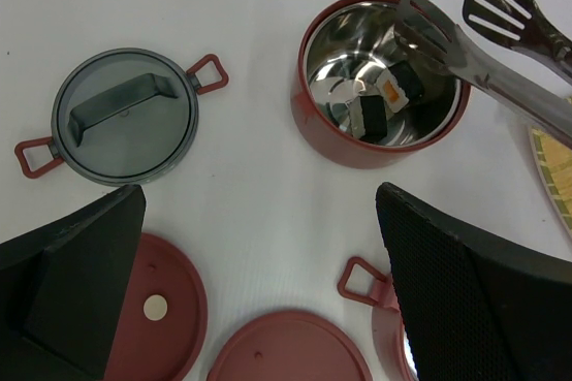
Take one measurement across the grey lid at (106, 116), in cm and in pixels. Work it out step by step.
Physical span ≈ 14.1 cm
Edge pixels: (53, 116), (196, 116)
Span in pixels = 196 - 53 = 143 px
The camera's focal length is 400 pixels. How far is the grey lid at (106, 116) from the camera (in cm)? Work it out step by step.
Distance from the camera = focal length × physical span / span in pixels = 400 × 14.1 / 143 = 39.4 cm
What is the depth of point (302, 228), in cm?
38.6
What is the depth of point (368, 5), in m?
0.352
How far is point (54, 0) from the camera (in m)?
0.446
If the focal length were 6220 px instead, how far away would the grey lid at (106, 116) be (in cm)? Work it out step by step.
Distance from the camera = focal length × physical span / span in pixels = 6220 × 14.1 / 143 = 613.3 cm
